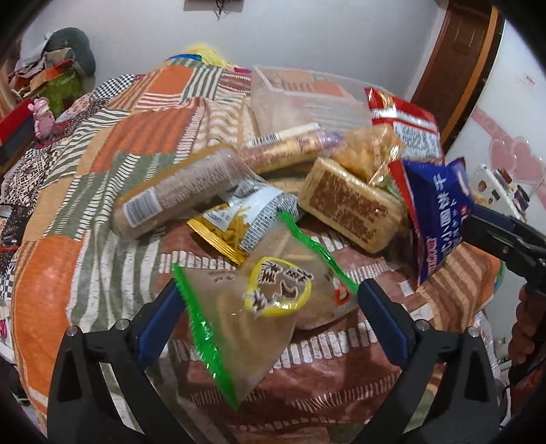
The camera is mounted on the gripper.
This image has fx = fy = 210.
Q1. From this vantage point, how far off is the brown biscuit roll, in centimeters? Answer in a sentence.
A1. Seen from the camera, the brown biscuit roll lies at a depth of 14.4 centimetres.

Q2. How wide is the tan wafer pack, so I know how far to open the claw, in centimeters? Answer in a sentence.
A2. The true width of the tan wafer pack is 3.8 centimetres.

